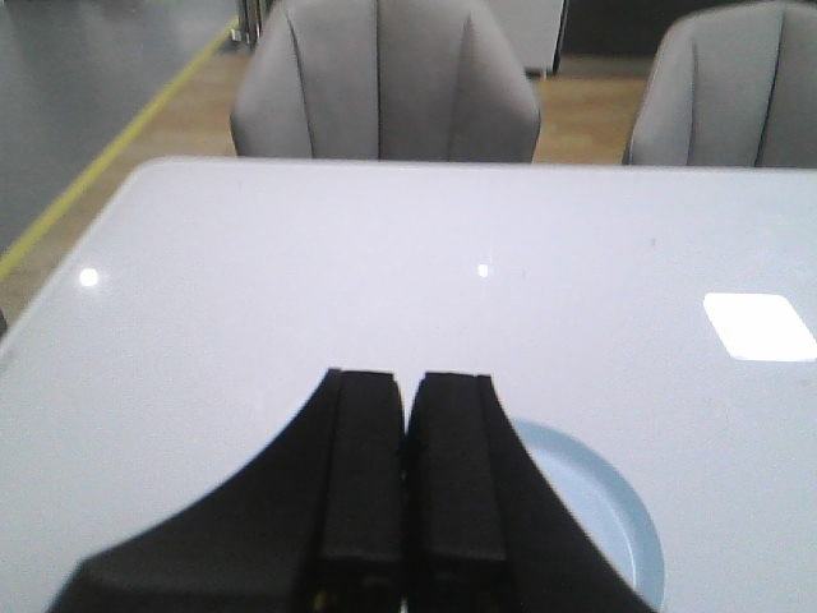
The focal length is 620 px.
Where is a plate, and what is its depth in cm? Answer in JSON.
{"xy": [594, 491], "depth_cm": 44.4}
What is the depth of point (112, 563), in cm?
6.4
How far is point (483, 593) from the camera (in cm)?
7.2
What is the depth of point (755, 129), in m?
1.008
